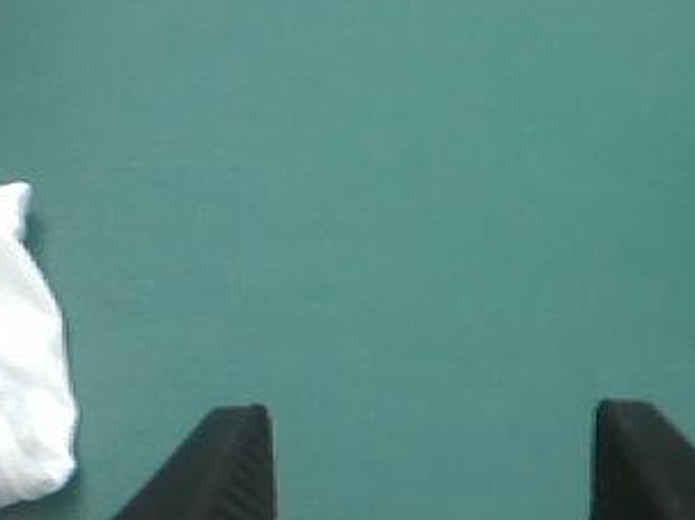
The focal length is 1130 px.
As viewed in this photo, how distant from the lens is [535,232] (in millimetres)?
410

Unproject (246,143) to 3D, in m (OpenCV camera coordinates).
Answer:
(-0.037, -0.043, 0.418)

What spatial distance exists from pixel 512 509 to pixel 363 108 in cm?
15.5

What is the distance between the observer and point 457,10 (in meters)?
0.441

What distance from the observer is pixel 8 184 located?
0.409 metres

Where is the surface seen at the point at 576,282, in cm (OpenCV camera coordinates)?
(8.2, 0.8, 40.4)

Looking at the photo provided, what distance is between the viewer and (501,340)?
396 mm

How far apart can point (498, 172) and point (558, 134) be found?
29 mm

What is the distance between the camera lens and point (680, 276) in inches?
15.98

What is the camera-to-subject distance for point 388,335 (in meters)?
0.395

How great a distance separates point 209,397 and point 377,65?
14.1 cm

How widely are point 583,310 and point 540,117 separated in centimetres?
7.7

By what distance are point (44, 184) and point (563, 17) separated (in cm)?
20.8

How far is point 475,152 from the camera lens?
0.420 m

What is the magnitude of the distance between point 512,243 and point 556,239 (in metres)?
0.016

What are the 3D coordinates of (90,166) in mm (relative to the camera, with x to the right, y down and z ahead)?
(-92, -34, 412)

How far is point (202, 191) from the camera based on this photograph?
1.346 ft

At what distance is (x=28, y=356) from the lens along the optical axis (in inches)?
15.14
